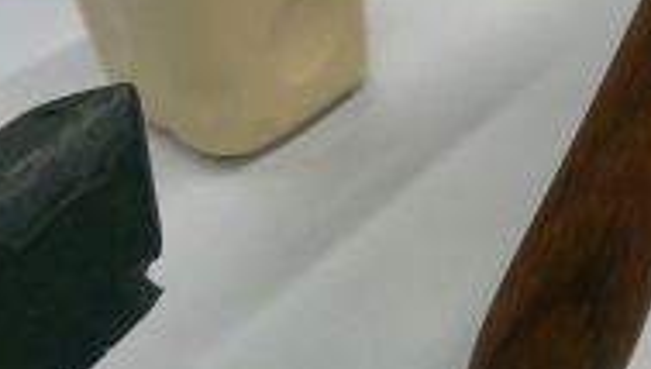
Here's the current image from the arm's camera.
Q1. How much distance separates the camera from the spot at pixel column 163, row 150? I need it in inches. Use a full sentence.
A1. The distance from the camera to the spot at pixel column 163, row 150 is 11.5 inches.

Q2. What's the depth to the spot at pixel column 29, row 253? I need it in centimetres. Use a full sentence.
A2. From where the picture was taken, the spot at pixel column 29, row 253 is about 7.1 centimetres away.

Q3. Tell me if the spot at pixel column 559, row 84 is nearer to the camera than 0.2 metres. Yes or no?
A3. no

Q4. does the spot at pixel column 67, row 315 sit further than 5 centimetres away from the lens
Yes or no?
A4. yes

